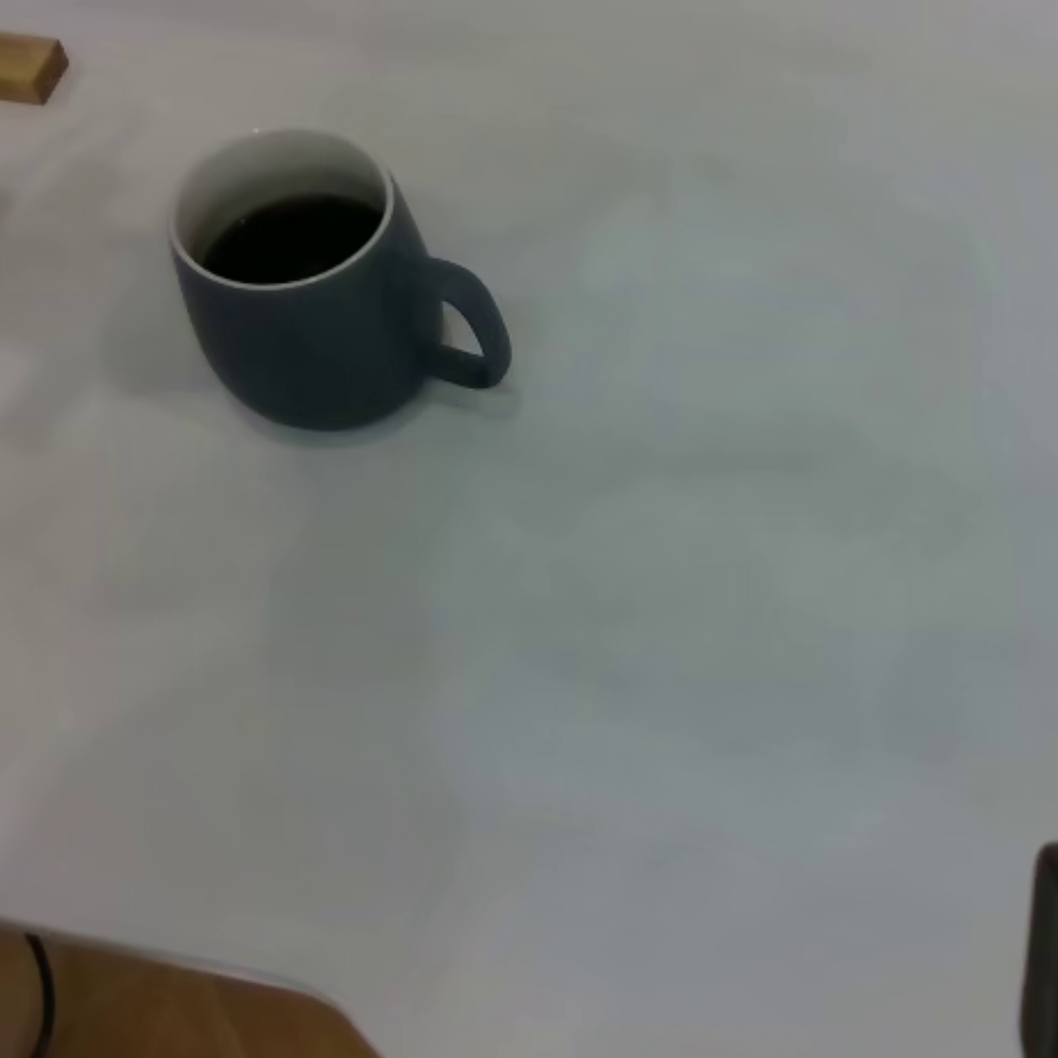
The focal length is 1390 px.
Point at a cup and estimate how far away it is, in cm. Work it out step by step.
Position in the image: (316, 298)
Edge pixels: (288, 130), (376, 418)
Size in pixels = √((376 - 288)² + (418 - 130)²) = 301 px
Real size ≈ 11.5 cm
Distance = focal length · real size / size in pixels = 1390 · 11.5 / 301 = 53.1 cm
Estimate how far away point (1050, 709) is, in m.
0.512
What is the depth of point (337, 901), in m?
0.471
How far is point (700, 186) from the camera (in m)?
0.641
